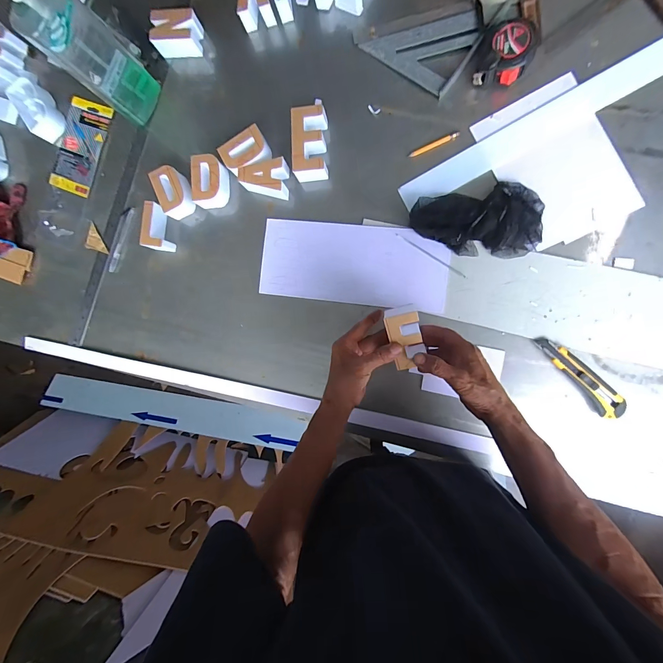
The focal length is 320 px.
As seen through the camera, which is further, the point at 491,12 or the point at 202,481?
the point at 202,481

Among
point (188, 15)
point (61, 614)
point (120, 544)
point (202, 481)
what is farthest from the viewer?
point (202, 481)

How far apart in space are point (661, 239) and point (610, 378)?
23.3cm

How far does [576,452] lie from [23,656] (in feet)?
3.943

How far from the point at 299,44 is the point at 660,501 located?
102.0 cm

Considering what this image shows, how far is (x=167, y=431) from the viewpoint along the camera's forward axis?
4.579ft

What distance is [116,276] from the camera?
0.665m

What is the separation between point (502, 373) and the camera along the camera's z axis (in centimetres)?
56.0

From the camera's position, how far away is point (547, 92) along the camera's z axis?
526 millimetres

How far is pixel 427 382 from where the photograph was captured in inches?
22.30

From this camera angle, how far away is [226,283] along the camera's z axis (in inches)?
24.61

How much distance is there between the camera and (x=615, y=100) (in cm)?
49.9

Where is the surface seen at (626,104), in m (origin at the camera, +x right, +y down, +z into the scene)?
(0.458, -0.351, 0.502)

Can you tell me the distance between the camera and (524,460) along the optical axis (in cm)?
39.4

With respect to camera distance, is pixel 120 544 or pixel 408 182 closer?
pixel 408 182

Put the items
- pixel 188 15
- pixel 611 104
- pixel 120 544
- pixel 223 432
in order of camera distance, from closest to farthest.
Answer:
pixel 611 104 < pixel 188 15 < pixel 120 544 < pixel 223 432

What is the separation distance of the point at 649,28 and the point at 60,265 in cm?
112.5

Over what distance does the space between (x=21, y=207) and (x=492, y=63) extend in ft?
3.110

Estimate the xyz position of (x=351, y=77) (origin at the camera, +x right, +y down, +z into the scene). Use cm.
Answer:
(3.7, -45.9, 58.4)

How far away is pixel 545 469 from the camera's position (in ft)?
1.243

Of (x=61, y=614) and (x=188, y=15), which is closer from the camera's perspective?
(x=188, y=15)

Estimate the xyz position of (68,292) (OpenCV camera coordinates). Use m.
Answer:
(-0.553, -0.082, 0.680)

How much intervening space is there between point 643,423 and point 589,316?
0.190 m
